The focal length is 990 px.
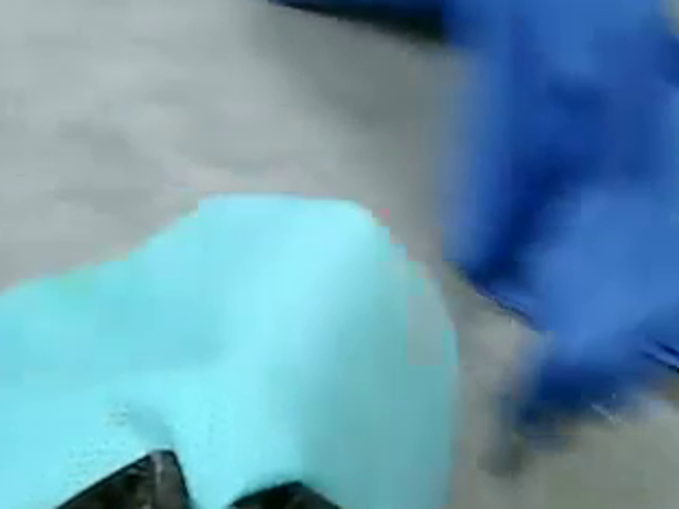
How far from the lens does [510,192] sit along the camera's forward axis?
34.6 centimetres

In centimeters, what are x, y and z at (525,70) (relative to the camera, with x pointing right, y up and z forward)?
(6.1, 6.1, 34.3)

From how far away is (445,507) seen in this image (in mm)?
347

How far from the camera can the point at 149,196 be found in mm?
401

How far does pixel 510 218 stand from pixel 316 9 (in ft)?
0.450

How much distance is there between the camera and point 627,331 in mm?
343

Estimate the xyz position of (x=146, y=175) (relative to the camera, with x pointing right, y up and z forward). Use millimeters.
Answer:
(-79, 33, 404)

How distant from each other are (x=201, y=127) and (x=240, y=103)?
0.75 inches

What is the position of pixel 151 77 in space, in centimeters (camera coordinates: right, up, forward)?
(-8.0, 7.5, 42.0)

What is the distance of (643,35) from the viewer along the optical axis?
35.1cm

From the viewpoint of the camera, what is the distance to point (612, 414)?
356 millimetres

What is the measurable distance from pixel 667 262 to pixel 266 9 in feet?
0.634

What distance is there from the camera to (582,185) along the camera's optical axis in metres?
0.352

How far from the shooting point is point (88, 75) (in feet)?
1.389

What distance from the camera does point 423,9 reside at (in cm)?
40.9

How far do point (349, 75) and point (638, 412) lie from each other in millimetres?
173

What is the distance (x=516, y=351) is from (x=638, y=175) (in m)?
0.074
